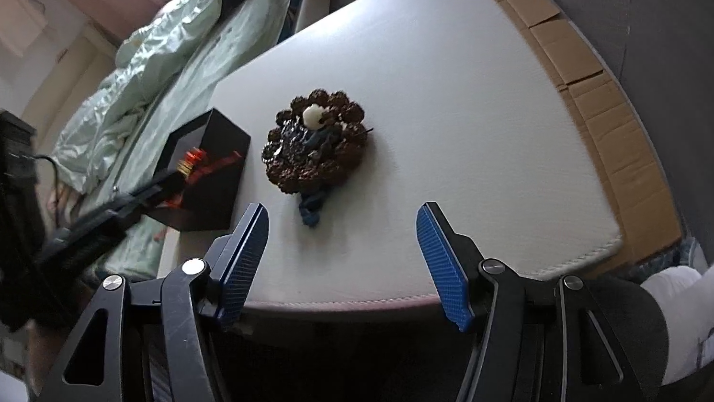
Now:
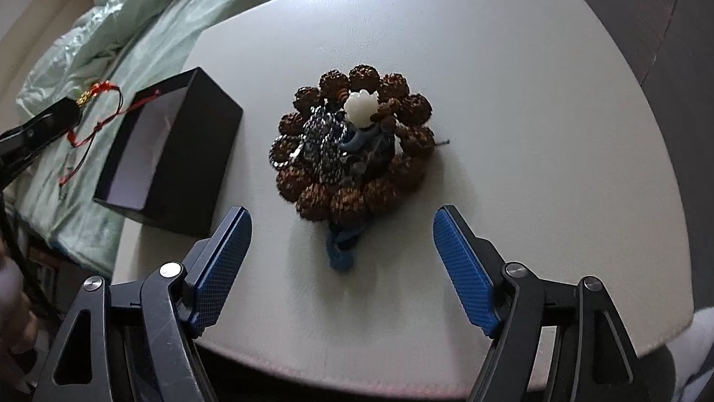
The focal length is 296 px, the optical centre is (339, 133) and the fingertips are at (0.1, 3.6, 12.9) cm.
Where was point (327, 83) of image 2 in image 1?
[294, 105]
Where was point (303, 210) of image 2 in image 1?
[281, 185]
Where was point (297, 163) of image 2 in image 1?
[278, 158]
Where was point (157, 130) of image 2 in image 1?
[186, 160]
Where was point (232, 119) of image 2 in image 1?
[243, 142]
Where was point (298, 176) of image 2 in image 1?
[278, 165]
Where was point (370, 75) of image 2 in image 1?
[321, 95]
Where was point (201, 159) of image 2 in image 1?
[221, 171]
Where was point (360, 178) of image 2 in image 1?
[317, 161]
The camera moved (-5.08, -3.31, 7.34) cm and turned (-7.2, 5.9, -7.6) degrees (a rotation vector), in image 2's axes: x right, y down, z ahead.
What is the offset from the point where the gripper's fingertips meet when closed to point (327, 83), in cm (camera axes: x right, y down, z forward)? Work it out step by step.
In image 1: (294, 105)
Lens distortion: small
Corrected for the turn = (294, 105) rotated by (7.2, -5.9, 7.6) degrees = (268, 58)
Disparity in x = 268 - 327 = -59 px
Pixels from centre = 268 - 339 = -71 px
Depth = (focal length · move right - pixels from centre · move ahead) / disparity = (296 · (-5.08) - (-71) · 7.34) / (-59) = (-1503.68 - (-521.14)) / (-59) = -982.54 / (-59) = 16.7 cm
Right of the camera = (x - centre x) · depth / focal length = (327 - 339) · 16.7 / 296 = -0.7 cm
Down from the camera = (y - centre y) · depth / focal length = (83 - 133) · 16.7 / 296 = -2.8 cm
From the fingertips = (right, down, depth) - fingertips = (-0.7, -2.8, 16.7) - (0.1, 3.6, 12.9) = (-0.8, -6.4, 3.8) cm
Between the fingers? no
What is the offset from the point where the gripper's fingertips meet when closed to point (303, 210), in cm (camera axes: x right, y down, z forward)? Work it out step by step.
In image 1: (281, 185)
Lens distortion: small
Corrected for the turn = (281, 185) rotated by (7.2, -5.9, 7.6) degrees = (246, 138)
Disparity in y = 138 - 210 = -72 px
Pixels from centre = 138 - 133 = 5 px
Depth = (focal length · move down - pixels from centre · move ahead) / disparity = (296 · (-3.31) - 5 · 7.34) / (-72) = (-979.76 - 36.7) / (-72) = -1016.46 / (-72) = 14.1 cm
Right of the camera = (x - centre x) · depth / focal length = (303 - 339) · 14.1 / 296 = -1.7 cm
Down from the camera = (y - centre y) · depth / focal length = (210 - 133) · 14.1 / 296 = 3.7 cm
From the fingertips = (right, down, depth) - fingertips = (-1.7, 3.7, 14.1) - (0.1, 3.6, 12.9) = (-1.8, 0.1, 1.2) cm
Between the fingers? maybe
